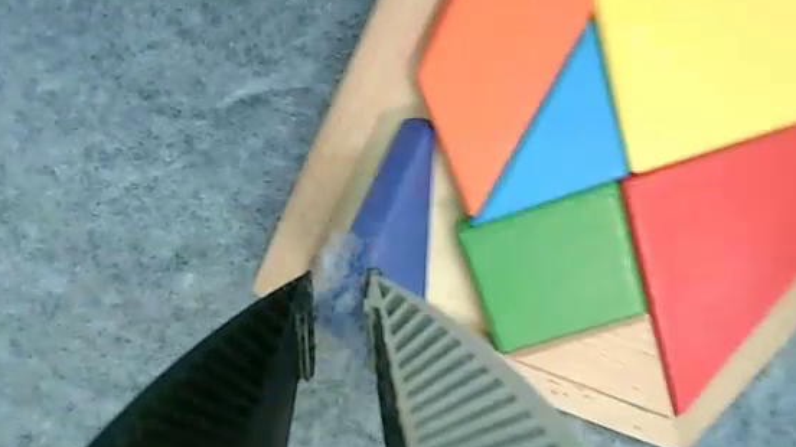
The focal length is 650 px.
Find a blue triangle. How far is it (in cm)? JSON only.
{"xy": [571, 149], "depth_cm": 12.6}
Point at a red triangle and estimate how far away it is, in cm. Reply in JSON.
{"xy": [724, 219], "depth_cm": 13.3}
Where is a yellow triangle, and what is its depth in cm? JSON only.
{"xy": [705, 0], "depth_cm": 11.5}
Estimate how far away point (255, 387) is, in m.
0.099
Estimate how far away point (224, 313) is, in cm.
15.9
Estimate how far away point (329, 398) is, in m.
0.169
